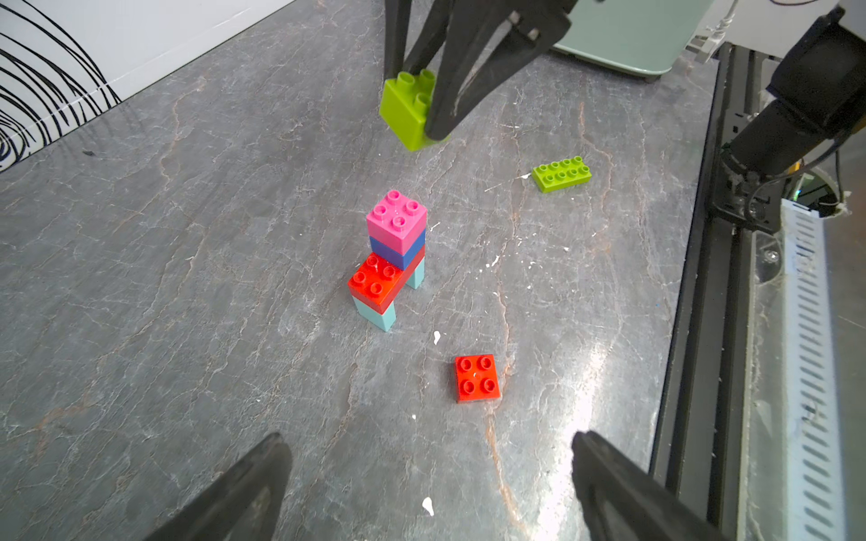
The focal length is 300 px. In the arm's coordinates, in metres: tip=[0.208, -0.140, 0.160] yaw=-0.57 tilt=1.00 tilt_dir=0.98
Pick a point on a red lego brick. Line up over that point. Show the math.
Red lego brick: at (476, 367)
Spot straight below the gripper: (423, 455)
Gap right in the picture ≈ 0.042 m
Gap up in the picture ≈ 0.058 m
Picture right, in the arm's axes = (cos(yaw), sin(yaw)) = (cos(-0.57), sin(-0.57)) = (0.842, -0.540)
Picture up, in the arm's axes = (-sin(yaw), cos(yaw)) = (0.540, 0.842)
Move = gap right × picture right + gap up × picture up = 0.042 × (0.842, -0.540) + 0.058 × (0.540, 0.842) = (0.067, 0.026) m
Goal = tip + move = (0.208, -0.140) + (0.067, 0.026) = (0.275, -0.114) m
Length of the move = √(0.067² + 0.026²) = 0.072 m
Lined up before moving (within 0.02 m)? 0.072 ≥ 0.02, so no
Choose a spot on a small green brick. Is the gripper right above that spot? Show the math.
Small green brick: at (557, 175)
Spot straight below the gripper: (423, 455)
Gap right in the picture ≈ 0.154 m
Gap up in the picture ≈ 0.267 m
Picture right, in the arm's axes = (cos(yaw), sin(yaw)) = (cos(-0.57), sin(-0.57)) = (0.842, -0.540)
Picture up, in the arm's axes = (-sin(yaw), cos(yaw)) = (0.540, 0.842)
Move = gap right × picture right + gap up × picture up = 0.154 × (0.842, -0.540) + 0.267 × (0.540, 0.842) = (0.274, 0.142) m
Goal = tip + move = (0.208, -0.140) + (0.274, 0.142) = (0.482, 0.002) m
Length of the move = √(0.274² + 0.142²) = 0.309 m
Lined up (within 0.02 m)? 0.309 ≥ 0.02, so no
